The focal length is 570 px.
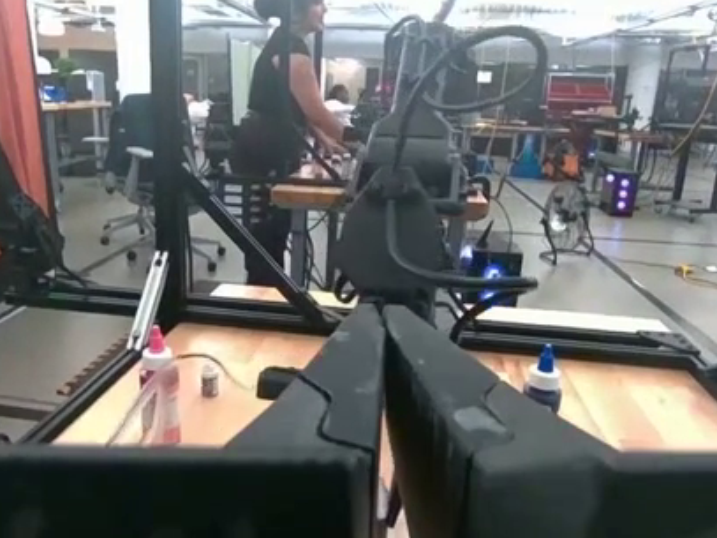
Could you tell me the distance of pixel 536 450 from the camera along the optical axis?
61 mm

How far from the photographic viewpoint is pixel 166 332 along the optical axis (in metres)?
0.817

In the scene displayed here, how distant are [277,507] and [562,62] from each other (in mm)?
5647

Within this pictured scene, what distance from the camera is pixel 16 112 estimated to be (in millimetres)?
2875

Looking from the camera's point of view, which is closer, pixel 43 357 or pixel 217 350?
pixel 217 350

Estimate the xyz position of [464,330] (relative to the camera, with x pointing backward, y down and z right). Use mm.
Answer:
(-828, 87, 148)

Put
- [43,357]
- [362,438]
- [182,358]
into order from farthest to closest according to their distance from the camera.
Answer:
[43,357]
[182,358]
[362,438]

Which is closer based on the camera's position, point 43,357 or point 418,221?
point 418,221

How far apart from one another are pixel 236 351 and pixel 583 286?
3.556 meters

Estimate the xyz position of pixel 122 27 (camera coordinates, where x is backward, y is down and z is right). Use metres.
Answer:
(-4.314, -1.907, -1.868)

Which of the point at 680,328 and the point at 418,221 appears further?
the point at 680,328

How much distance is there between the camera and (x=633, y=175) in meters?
5.155

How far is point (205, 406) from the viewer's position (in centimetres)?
62.1

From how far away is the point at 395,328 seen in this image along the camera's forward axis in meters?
0.098

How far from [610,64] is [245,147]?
160.93 inches

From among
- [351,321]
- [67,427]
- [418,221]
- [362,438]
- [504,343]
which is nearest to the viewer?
[362,438]

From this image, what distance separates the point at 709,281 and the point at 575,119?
1793 millimetres

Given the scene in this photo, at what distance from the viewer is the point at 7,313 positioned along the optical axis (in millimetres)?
3011

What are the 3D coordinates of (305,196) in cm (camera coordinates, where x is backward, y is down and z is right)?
(-209.2, -26.7, -19.9)

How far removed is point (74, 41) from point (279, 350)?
15.692 ft

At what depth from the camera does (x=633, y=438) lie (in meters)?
0.617

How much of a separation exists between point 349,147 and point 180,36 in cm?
150.6

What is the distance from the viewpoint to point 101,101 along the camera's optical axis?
449.5 cm
